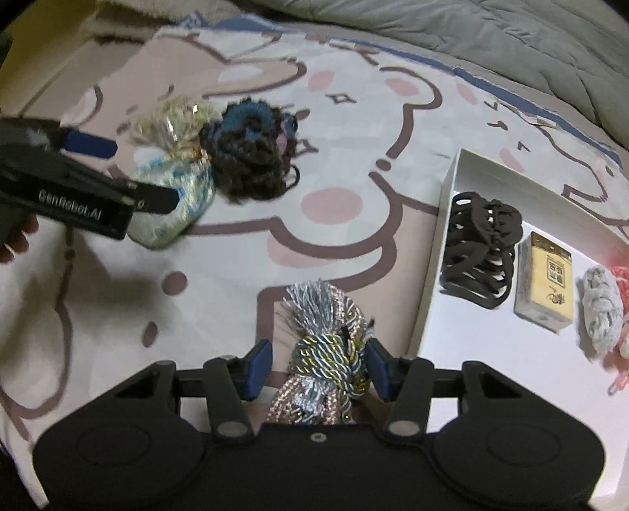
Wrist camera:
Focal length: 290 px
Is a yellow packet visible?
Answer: Yes.
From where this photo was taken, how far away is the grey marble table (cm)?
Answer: Not found.
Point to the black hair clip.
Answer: (480, 252)
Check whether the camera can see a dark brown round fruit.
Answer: No.
